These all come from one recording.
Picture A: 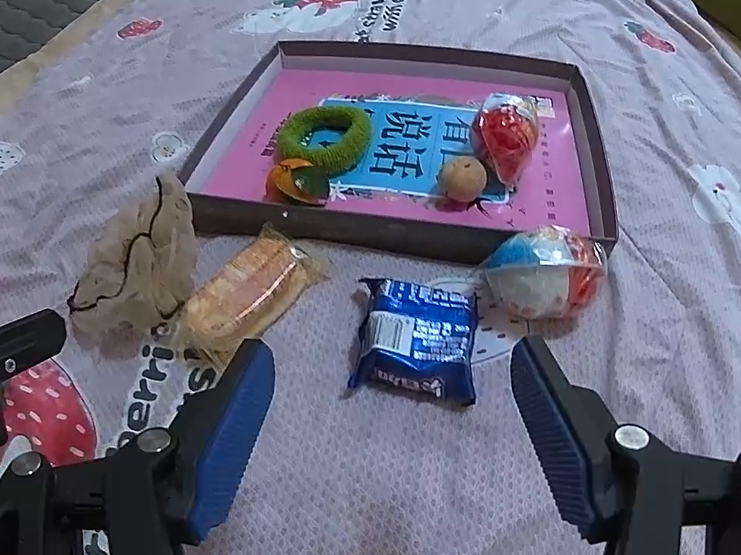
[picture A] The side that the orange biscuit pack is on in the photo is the left.
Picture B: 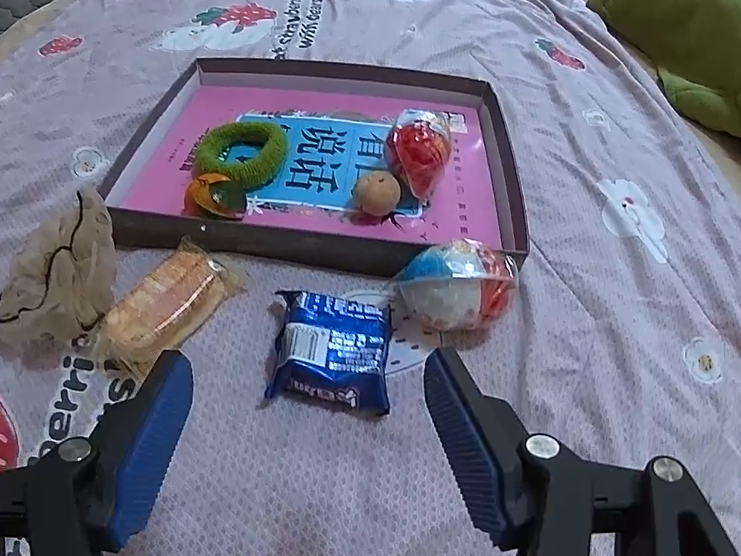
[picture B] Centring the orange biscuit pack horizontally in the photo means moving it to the right.
